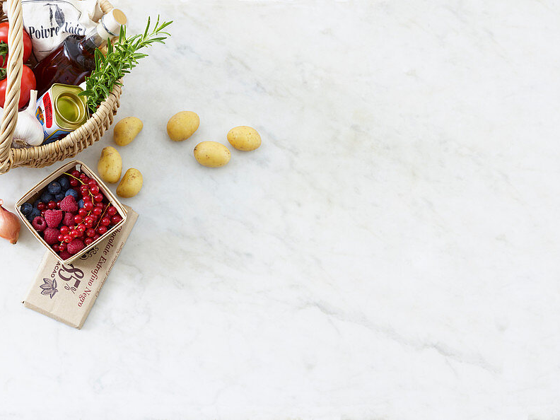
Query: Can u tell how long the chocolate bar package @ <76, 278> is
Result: About 193 mm.
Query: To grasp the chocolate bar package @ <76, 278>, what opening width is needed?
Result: About 95 mm.
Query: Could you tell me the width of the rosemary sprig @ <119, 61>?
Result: About 47 mm.
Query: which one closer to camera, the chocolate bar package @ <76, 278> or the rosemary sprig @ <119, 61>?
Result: The rosemary sprig.
